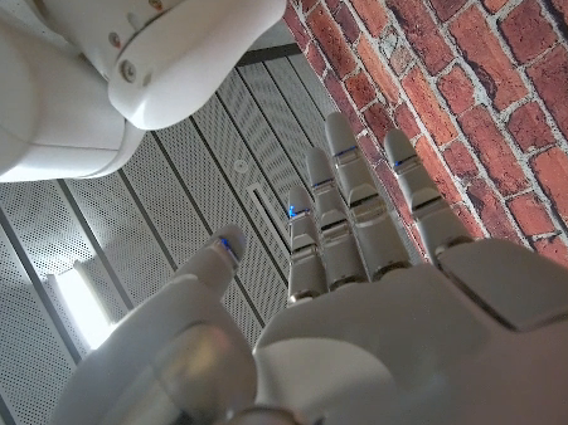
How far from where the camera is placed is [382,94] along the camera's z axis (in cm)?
72.2

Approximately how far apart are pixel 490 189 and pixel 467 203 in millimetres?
64

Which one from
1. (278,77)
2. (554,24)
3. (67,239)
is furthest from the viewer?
(278,77)

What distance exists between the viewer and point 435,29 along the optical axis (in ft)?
1.824

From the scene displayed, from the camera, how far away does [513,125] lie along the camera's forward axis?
20.25 inches

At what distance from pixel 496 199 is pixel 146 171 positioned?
4.296 feet

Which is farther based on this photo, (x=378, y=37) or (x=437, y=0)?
(x=378, y=37)

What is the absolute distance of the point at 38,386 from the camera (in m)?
0.940

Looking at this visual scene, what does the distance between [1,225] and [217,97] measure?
1.029m

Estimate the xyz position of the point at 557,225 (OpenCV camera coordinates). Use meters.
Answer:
(0.548, 0.024, 0.521)

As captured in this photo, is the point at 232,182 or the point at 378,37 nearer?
the point at 378,37

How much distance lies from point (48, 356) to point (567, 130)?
1.479 metres

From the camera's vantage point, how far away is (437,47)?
0.565 meters

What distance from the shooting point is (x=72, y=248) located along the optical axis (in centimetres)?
110.0

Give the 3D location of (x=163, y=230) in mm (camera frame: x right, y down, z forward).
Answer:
(-515, 73, 1247)

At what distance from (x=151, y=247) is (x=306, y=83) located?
1.385m

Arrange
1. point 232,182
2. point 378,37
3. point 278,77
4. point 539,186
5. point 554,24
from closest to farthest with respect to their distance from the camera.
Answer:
1. point 554,24
2. point 539,186
3. point 378,37
4. point 232,182
5. point 278,77

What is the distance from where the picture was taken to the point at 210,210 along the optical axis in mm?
1363

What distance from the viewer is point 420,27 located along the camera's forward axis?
1.894 ft

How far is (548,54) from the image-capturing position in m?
0.438

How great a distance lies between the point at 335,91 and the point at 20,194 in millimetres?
1180

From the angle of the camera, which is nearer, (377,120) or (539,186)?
(539,186)

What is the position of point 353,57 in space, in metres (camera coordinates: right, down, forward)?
(0.188, -0.383, 0.742)
